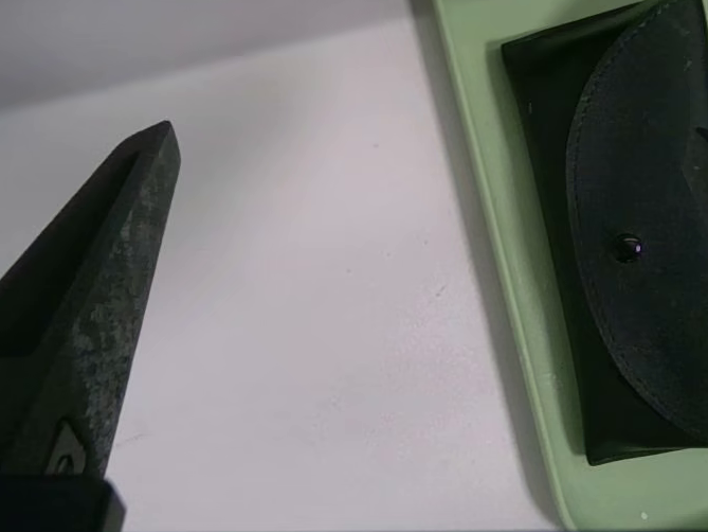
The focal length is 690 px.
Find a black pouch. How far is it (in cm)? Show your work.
Pixel: (612, 72)
Opposite edges: (597, 15), (691, 446)
Span in pixels = sqrt((691 - 597)^2 + (446 - 15)^2) = 441 px
Physical span: about 15.8 cm
Depth = focal length * physical span / span in pixels = 690 * 15.8 / 441 = 24.7 cm
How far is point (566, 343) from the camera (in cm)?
26.4
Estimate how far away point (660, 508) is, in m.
0.264
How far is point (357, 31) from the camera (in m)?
0.267
